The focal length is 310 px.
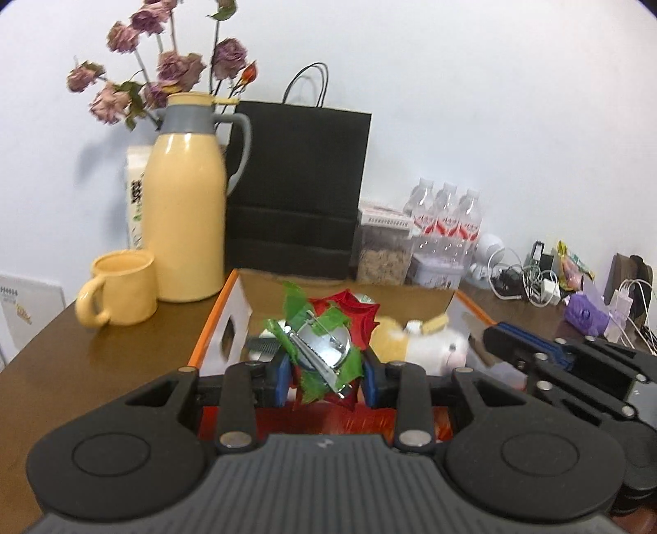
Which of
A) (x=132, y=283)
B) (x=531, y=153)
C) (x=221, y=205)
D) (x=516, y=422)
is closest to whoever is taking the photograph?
(x=516, y=422)

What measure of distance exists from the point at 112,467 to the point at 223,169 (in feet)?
1.491

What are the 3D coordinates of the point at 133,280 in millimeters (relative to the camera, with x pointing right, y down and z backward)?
(-250, 8, -340)

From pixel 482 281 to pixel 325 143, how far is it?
50.4cm

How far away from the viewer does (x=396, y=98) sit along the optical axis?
0.588 m

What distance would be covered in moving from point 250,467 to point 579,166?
107.0 centimetres

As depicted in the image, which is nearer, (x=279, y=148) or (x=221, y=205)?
(x=221, y=205)

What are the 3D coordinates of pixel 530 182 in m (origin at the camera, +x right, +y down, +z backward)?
(0.555, -0.251, -0.674)

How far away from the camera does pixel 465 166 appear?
653mm

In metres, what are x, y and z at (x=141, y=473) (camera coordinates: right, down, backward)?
(-0.036, 0.038, -0.042)

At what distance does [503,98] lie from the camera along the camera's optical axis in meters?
0.590

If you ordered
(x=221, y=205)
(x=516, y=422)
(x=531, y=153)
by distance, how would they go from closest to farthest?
(x=516, y=422)
(x=221, y=205)
(x=531, y=153)

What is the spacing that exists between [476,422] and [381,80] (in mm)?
692

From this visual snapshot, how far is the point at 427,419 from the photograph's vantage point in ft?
0.222

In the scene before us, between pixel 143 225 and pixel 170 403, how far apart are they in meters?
0.418

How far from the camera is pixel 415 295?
17.25 inches

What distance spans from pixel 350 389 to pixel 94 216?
2.631 ft

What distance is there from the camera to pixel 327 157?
1.721ft

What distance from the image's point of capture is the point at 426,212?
65.3 cm

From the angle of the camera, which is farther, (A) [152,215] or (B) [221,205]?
(B) [221,205]

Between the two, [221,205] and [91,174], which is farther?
[91,174]

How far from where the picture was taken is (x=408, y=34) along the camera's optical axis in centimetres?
52.7

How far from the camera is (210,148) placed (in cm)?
40.0
